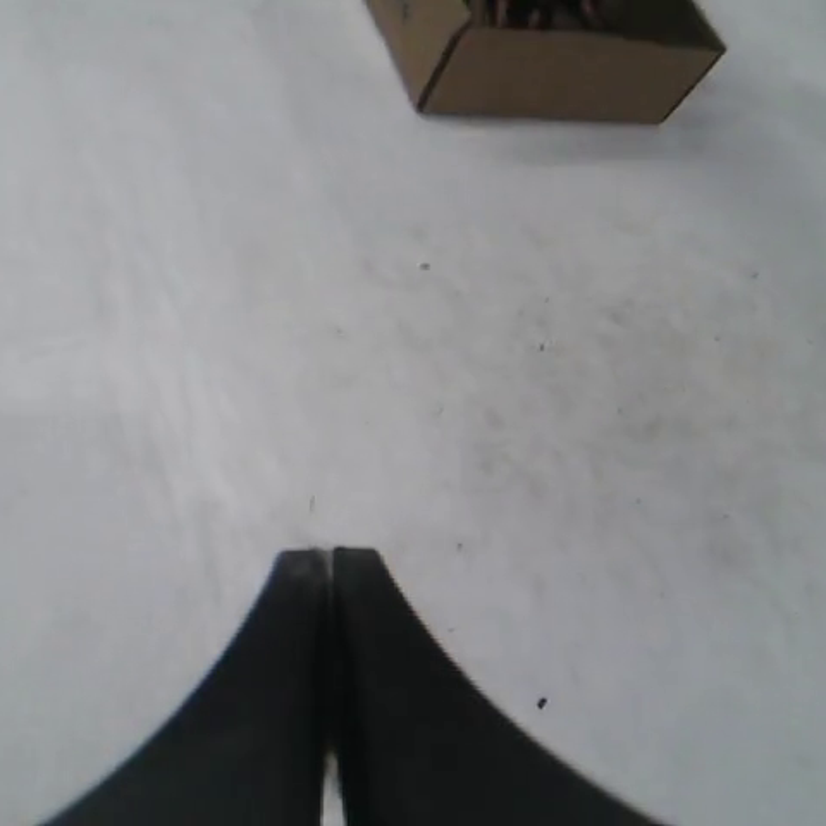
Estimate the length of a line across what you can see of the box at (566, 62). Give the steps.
Real size ~ 15.9 cm
Endpoints: (394, 62), (716, 62)
Size in pixels = 716 - 394 = 322 px
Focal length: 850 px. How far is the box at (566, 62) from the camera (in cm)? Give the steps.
Distance = focal length * real size / size in pixels = 850 * 15.9 / 322 = 42.0 cm
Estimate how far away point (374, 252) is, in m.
0.333
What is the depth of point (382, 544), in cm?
26.4
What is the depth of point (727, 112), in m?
0.476
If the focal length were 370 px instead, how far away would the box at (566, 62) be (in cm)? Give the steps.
Distance = focal length * real size / size in pixels = 370 * 15.9 / 322 = 18.3 cm
